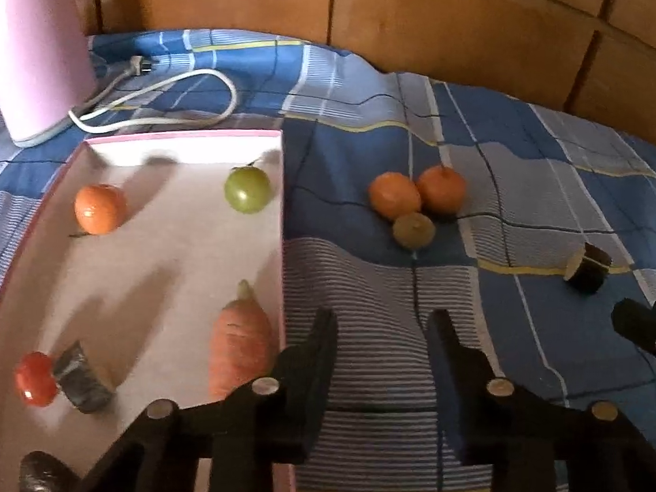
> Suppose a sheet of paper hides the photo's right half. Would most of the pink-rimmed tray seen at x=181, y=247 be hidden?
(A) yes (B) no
B
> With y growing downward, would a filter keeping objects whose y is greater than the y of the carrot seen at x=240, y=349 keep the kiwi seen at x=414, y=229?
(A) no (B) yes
A
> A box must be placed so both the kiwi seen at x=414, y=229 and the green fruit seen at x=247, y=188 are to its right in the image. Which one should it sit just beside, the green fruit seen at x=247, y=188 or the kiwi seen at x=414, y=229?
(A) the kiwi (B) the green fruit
B
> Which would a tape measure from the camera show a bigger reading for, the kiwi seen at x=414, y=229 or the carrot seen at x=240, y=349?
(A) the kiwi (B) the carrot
A
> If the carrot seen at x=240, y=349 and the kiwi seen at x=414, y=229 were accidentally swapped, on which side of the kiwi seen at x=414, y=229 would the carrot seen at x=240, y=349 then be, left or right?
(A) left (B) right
B
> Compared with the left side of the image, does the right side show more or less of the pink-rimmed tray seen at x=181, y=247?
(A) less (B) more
A
